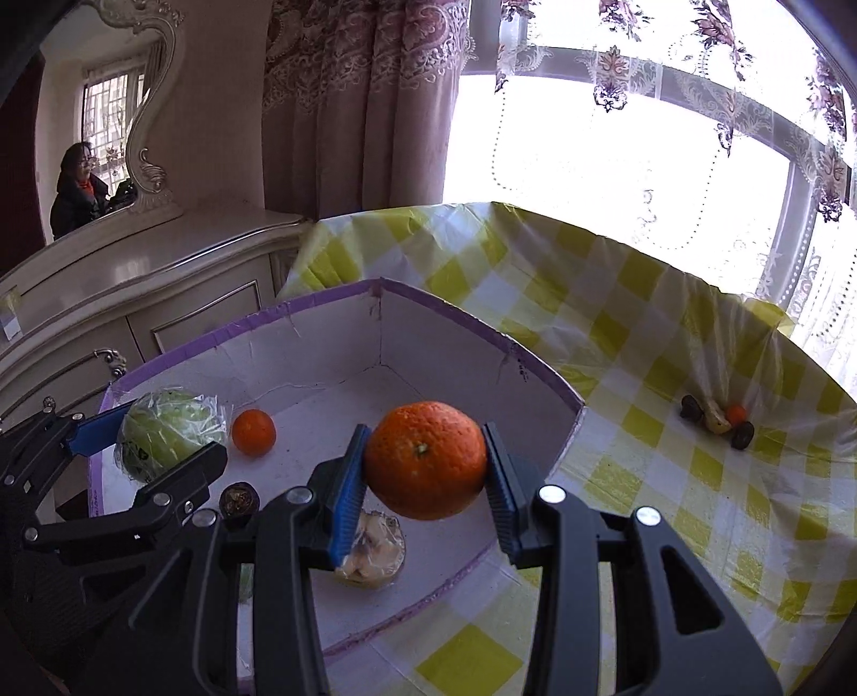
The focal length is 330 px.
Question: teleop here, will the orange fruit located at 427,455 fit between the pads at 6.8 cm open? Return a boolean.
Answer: true

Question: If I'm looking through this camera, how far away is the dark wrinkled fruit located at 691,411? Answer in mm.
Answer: 341 mm

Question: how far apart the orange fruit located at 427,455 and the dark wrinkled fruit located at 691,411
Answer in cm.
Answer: 44.2 cm

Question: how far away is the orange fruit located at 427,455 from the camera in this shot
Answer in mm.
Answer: 93 mm

